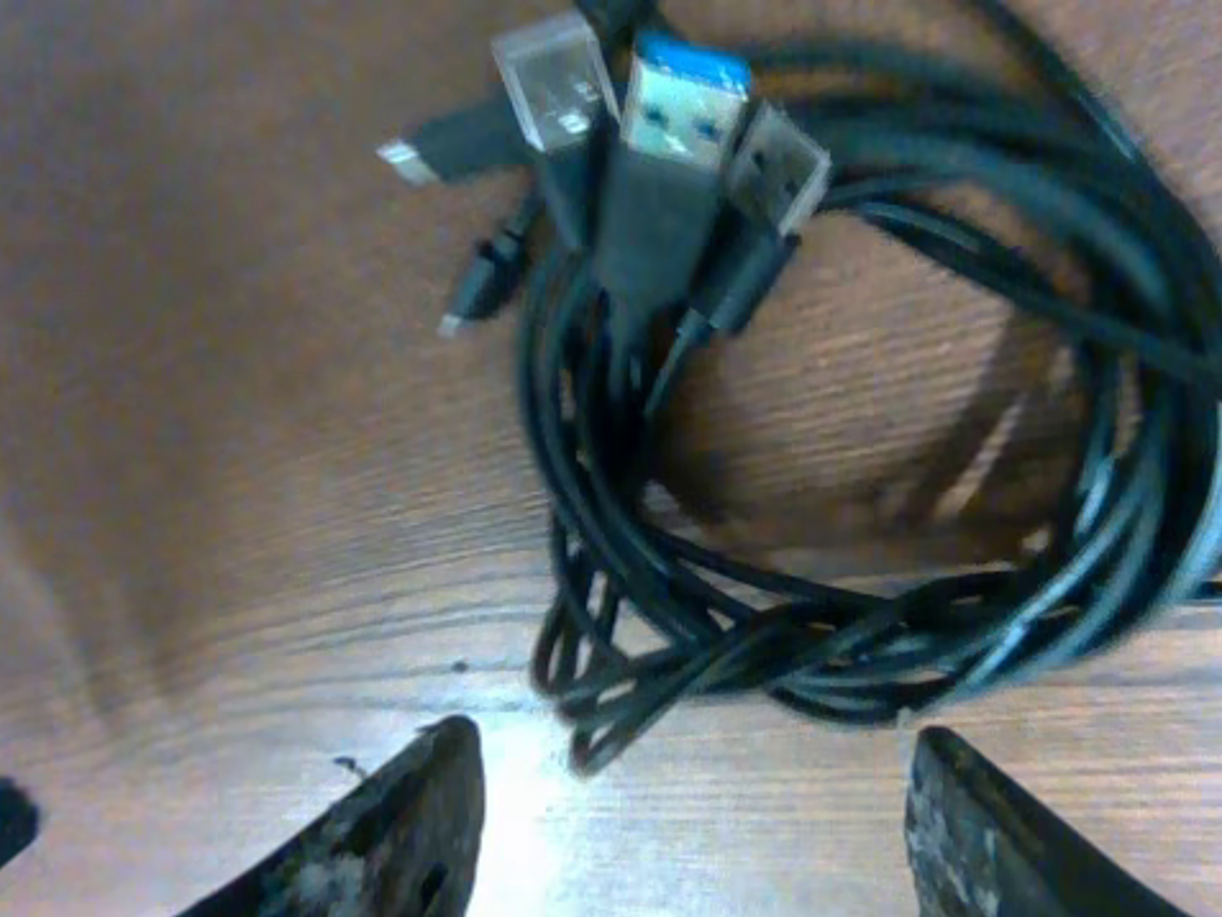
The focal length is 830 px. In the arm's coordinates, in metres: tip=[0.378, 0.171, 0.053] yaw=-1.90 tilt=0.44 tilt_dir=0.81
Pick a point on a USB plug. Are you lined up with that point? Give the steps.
USB plug: pixel (546, 55)
Going straight down, the gripper lands at: (818, 602)
Error right in the picture ~ -0.031 m
Error up in the picture ~ 0.081 m
Picture right, in the arm's axes = (cos(yaw), sin(yaw)) = (cos(-1.90), sin(-1.90)) = (-0.323, -0.946)
Picture up, in the arm's axes = (-sin(yaw), cos(yaw)) = (0.946, -0.323)
Move = error right * picture right + error up * picture up = -0.031 * (-0.323, -0.946) + 0.081 * (0.946, -0.323) = (0.087, 0.003) m
New position = tip + move = (0.378, 0.171) + (0.087, 0.003) = (0.465, 0.174) m
Length of the move = sqrt(0.087**2 + 0.003**2) = 0.087 m
Lined up (within 0.02 m)? 0.087 >= 0.02, so no
